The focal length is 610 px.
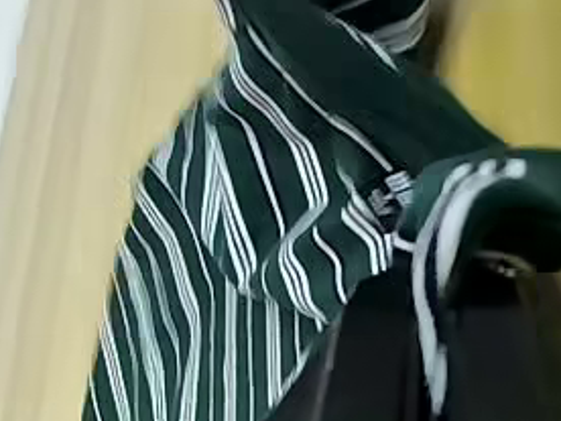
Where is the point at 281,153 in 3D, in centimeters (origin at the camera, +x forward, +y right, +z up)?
(19.6, 0.1, 1.8)

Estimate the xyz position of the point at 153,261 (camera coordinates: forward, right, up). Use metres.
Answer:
(0.322, -0.060, -0.025)

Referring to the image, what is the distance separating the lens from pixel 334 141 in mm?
174

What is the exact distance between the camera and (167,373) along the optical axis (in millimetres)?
284

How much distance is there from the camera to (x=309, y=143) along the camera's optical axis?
0.600ft

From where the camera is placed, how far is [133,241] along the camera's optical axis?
34.9 centimetres

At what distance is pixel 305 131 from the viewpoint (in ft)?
0.599

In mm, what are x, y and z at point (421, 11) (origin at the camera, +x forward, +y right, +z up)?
(170, 40, 57)

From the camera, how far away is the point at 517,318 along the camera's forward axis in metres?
0.065

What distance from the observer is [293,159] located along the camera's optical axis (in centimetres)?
19.1

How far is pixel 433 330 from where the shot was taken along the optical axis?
0.068m

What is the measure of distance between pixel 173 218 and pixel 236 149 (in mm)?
90

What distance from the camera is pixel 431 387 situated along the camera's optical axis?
0.212 feet
